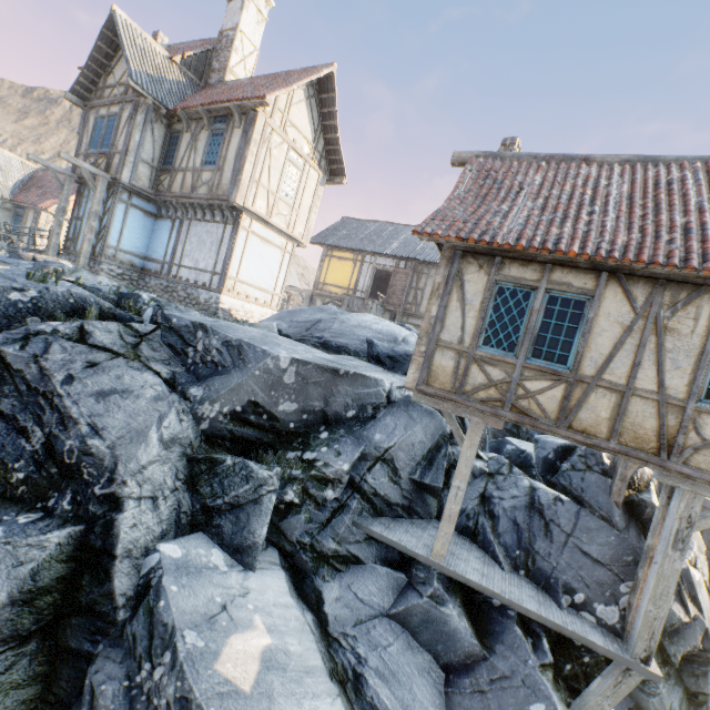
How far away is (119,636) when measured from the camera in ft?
16.6

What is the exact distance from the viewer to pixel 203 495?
648 cm

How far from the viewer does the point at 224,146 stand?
1198 centimetres

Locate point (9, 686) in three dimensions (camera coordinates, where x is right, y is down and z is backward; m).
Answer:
(-4.52, 4.34, -4.65)

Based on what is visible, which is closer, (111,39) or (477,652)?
(477,652)

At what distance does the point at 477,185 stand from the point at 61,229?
1584cm

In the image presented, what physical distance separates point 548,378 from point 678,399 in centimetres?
179

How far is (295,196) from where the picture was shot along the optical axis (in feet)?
45.2

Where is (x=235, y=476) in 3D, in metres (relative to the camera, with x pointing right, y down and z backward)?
(-2.25, 2.29, -6.69)

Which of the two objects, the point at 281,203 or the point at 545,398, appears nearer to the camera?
the point at 545,398

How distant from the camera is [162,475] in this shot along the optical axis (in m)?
6.06

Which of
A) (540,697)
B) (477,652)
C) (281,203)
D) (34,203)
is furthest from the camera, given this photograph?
(34,203)

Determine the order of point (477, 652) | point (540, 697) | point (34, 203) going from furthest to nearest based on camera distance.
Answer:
point (34, 203) → point (477, 652) → point (540, 697)

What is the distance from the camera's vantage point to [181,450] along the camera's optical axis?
648cm

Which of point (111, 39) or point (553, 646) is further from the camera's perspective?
point (111, 39)

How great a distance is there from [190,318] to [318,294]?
15.2 metres

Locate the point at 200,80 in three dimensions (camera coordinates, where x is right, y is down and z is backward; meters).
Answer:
(-7.06, -12.52, -16.19)

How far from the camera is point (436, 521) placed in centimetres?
855

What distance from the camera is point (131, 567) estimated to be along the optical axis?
17.6ft

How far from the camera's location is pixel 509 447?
11203mm

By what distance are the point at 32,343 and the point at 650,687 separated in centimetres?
1415

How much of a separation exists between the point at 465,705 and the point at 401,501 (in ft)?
11.3

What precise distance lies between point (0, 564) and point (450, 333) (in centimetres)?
755
